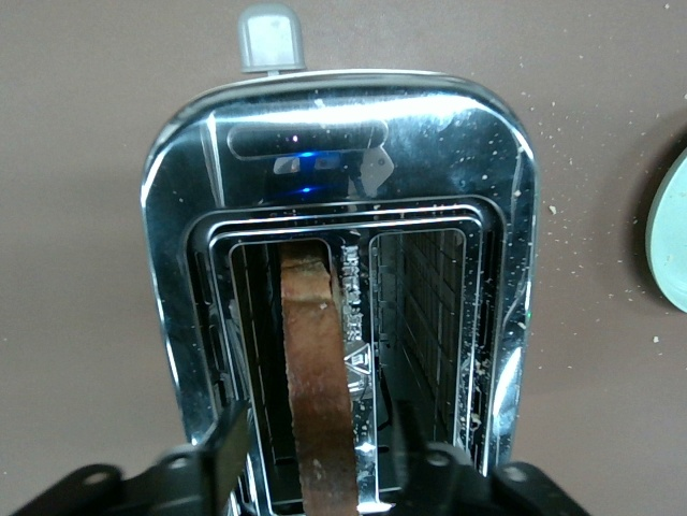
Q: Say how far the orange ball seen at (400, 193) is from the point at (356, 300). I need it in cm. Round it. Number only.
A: orange ball not found
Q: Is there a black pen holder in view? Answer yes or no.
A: no
Q: What's the z-distance of the point at (661, 100) from the camera (cm)? Round it. Number only.
A: 33
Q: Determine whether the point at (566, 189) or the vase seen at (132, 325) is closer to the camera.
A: not in this picture
Q: So how far away from us is the browned bread slice seen at (319, 376) in this picture (cm)? Round it. Number only.
A: 13
